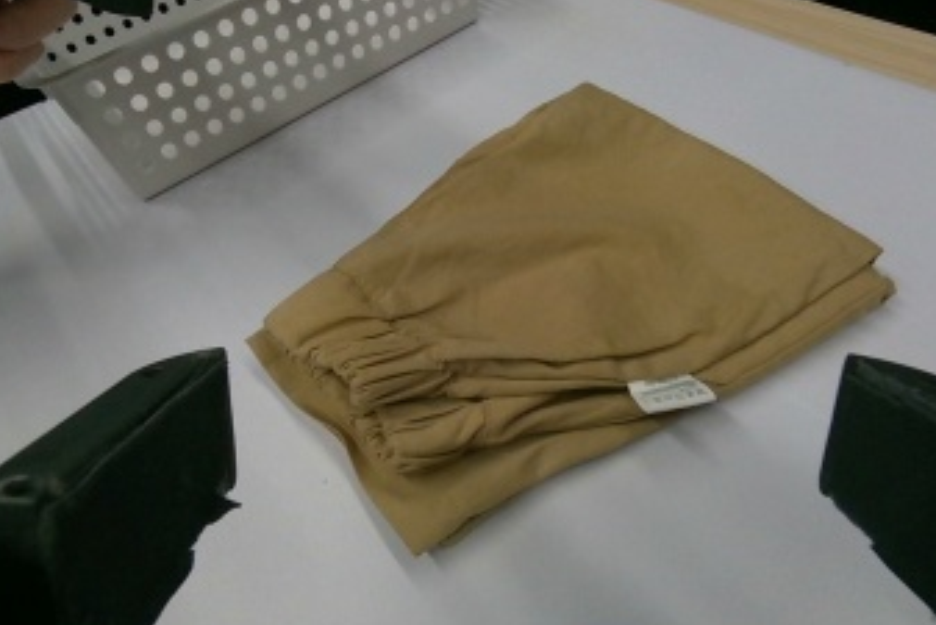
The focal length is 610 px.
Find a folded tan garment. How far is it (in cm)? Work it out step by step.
Location: (573, 281)
Edges: (337, 434), (763, 172)
Span in pixels = √((763 - 337)² + (434 - 172)²) = 500 px
Actual span ≈ 21.9 cm
Depth = focal length · actual span / span in pixels = 610 · 21.9 / 500 = 26.7 cm
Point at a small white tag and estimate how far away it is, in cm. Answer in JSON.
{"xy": [670, 395], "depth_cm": 21.0}
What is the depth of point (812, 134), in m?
0.317
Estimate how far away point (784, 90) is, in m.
0.343
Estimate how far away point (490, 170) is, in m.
0.295
